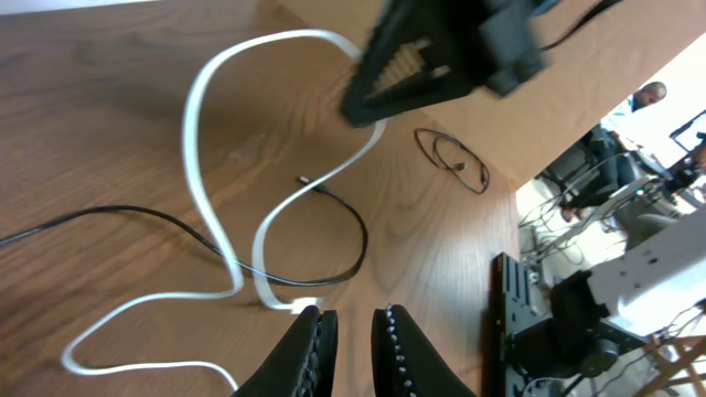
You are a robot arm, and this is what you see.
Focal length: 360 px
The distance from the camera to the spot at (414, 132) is 80 cm.
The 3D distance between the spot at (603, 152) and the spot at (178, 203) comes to 364 cm.
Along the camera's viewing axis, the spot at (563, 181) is 344 cm out.
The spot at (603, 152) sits 312 cm from the camera.
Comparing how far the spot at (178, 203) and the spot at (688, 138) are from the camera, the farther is the spot at (688, 138).
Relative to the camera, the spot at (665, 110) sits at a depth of 265 cm.
